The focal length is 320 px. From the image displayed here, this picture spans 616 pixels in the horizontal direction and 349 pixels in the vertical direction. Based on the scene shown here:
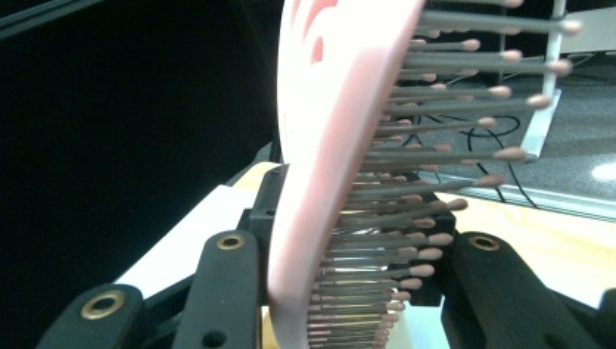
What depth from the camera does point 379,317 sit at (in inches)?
3.23

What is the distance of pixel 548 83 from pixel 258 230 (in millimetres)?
1618

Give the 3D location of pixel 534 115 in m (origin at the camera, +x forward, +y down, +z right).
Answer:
(1.343, -0.248, 0.951)

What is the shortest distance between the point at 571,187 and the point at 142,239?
1.459m

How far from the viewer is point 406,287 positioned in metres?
0.078

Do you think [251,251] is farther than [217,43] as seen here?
No

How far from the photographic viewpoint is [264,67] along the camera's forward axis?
1378mm

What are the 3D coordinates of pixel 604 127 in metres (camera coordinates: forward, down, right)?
(1.213, -0.178, 1.124)

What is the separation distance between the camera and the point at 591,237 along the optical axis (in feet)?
1.032

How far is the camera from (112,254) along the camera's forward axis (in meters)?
1.029

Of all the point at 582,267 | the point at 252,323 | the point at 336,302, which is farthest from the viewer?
the point at 582,267

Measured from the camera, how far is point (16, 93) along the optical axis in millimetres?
789

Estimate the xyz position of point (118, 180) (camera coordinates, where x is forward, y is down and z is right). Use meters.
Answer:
(1.010, 0.019, -0.602)

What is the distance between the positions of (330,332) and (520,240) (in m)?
0.332

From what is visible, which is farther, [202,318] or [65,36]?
[65,36]

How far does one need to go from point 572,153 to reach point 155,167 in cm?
149.0

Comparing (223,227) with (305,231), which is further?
(223,227)

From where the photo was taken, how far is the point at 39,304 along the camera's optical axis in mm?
891

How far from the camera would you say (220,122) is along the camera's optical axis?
4.179 feet

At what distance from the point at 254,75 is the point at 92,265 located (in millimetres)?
912

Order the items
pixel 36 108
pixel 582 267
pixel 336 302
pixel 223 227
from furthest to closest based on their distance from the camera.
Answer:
pixel 36 108, pixel 223 227, pixel 582 267, pixel 336 302

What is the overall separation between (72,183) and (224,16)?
30.57 inches

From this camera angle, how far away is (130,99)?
995 millimetres
